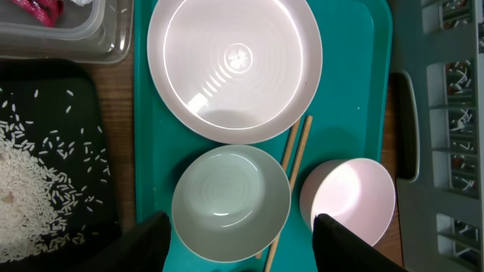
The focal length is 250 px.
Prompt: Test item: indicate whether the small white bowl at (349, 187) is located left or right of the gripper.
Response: right

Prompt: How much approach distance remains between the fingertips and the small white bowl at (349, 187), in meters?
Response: 0.196 m

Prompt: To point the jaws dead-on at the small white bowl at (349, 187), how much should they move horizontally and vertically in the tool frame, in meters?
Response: 0.144 m right, then 0.135 m down

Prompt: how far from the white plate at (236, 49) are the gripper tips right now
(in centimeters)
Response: 21.3 cm

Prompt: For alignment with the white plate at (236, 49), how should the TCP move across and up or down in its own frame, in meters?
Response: 0.007 m left, then 0.040 m up

